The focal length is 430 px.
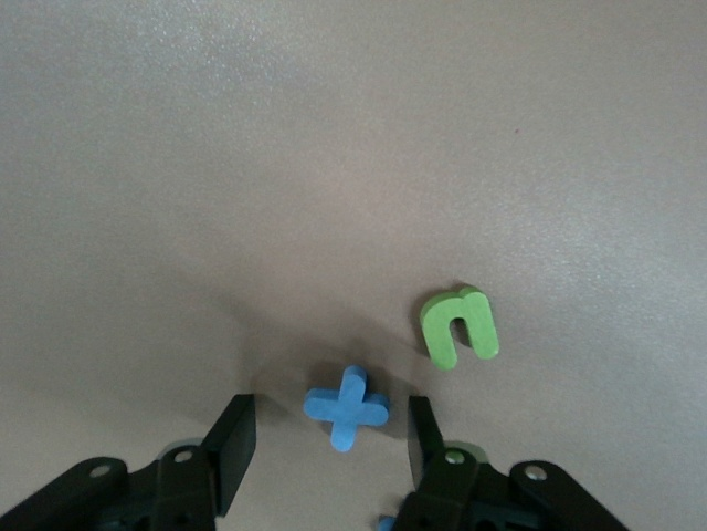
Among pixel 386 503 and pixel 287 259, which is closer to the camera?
pixel 287 259

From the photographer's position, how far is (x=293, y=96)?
5.26 inches

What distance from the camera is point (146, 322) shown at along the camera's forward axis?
150 millimetres

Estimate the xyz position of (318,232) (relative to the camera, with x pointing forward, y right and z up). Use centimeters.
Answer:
(14.3, -1.3, 1.2)

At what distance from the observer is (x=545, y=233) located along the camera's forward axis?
0.142m

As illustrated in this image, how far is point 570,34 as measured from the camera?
12.9cm

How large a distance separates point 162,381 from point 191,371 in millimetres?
12

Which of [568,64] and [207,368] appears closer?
[568,64]

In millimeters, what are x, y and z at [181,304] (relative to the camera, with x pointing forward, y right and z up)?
(149, -61, -12)

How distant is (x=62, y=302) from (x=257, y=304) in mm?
69

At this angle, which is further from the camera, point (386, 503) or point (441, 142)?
point (386, 503)

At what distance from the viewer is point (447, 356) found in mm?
144

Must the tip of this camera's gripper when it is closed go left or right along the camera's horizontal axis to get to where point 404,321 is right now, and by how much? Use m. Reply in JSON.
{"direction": "right", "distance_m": 0.027}

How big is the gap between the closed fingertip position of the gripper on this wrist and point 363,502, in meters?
0.031

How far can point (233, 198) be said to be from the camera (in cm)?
14.1

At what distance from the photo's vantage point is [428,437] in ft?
0.418

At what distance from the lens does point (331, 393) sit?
0.500 ft

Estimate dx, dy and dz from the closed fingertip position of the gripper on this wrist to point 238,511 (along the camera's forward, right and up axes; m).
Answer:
(0.002, -0.036, -0.032)

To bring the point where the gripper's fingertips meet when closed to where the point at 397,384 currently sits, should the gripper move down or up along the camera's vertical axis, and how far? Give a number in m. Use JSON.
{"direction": "up", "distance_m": 0.021}

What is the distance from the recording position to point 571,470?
0.161m

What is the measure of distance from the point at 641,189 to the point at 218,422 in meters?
0.156

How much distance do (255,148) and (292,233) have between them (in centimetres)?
3.0

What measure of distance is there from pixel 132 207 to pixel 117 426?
0.083 m

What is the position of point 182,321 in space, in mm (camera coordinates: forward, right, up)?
(150, -61, -18)

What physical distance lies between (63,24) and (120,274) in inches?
3.10
